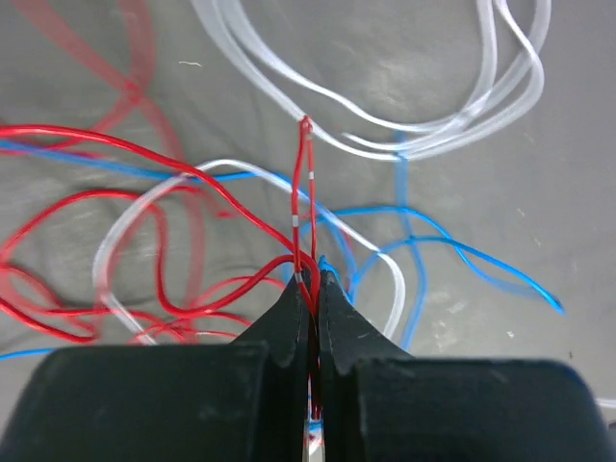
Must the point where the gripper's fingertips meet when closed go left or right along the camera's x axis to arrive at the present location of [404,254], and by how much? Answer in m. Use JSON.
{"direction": "right", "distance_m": 0.045}

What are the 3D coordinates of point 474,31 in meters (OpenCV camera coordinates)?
(0.064, -0.079, 0.147)

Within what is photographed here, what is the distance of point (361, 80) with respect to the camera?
149 mm

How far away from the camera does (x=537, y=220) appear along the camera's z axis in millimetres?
193

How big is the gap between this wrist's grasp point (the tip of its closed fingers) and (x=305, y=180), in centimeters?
4.4

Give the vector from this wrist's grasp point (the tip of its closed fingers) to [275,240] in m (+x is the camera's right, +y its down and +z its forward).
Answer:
(-0.018, -0.015, 0.024)

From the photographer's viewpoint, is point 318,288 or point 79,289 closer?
point 318,288

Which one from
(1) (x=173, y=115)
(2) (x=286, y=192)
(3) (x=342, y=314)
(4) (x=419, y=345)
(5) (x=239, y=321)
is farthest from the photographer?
(4) (x=419, y=345)

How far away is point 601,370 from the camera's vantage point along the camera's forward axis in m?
0.257

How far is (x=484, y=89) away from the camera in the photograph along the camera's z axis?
15.8cm

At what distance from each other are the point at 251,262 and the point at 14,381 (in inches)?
5.18

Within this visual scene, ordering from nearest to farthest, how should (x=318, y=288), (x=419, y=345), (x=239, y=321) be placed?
1. (x=318, y=288)
2. (x=239, y=321)
3. (x=419, y=345)

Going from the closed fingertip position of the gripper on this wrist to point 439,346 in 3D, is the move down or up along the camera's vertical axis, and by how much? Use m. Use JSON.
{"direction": "down", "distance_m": 0.049}

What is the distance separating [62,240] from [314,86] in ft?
0.401

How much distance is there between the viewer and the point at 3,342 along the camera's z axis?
172mm

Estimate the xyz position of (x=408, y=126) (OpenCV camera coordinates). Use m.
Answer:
(0.041, -0.045, 0.160)

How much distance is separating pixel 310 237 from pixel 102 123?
0.313 ft

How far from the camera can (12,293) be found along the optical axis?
0.163m

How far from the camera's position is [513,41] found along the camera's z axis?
5.96 inches

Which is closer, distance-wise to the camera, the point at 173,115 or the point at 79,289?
the point at 173,115

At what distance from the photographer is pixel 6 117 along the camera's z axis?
0.134 meters

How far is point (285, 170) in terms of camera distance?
0.523 feet

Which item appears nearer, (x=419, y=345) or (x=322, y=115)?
(x=322, y=115)

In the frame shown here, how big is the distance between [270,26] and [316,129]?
0.041 metres

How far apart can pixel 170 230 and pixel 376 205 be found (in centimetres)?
9.2

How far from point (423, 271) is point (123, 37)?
165 mm

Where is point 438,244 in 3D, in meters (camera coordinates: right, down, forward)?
(0.063, 0.007, 0.189)
